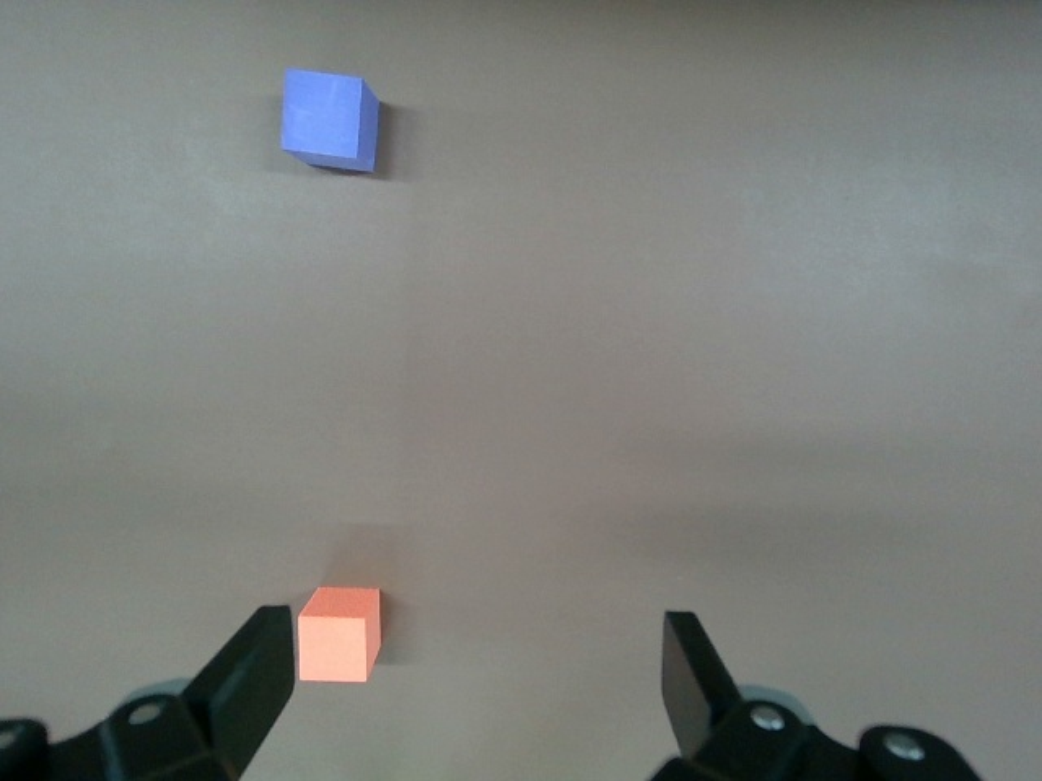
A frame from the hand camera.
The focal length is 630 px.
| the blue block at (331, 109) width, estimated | 7.1 cm. |
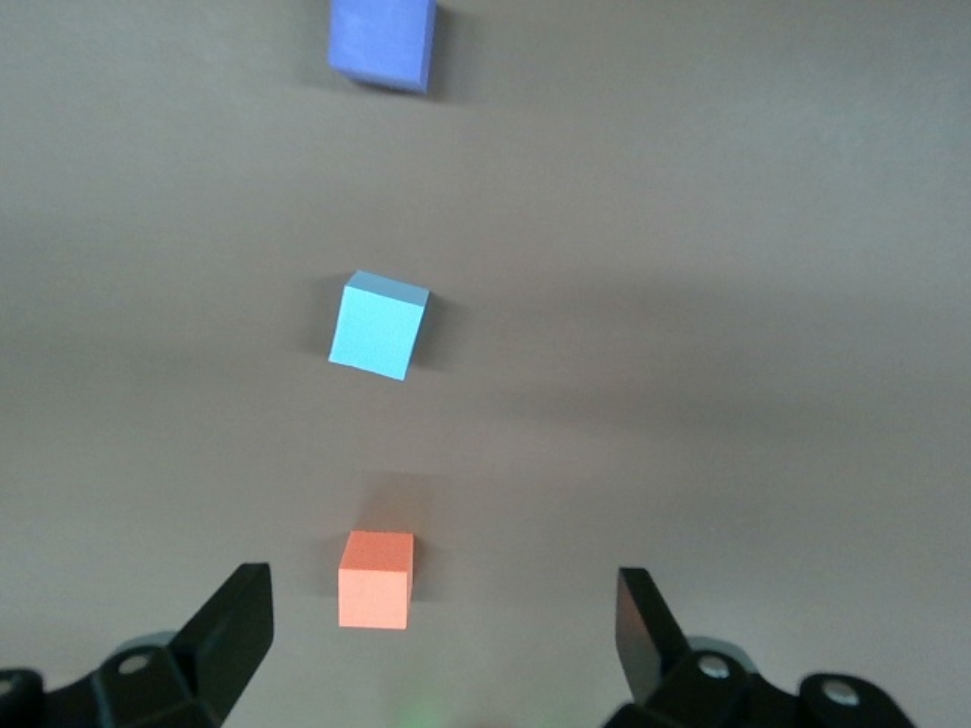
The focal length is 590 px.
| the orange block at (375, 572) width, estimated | 6.3 cm. |
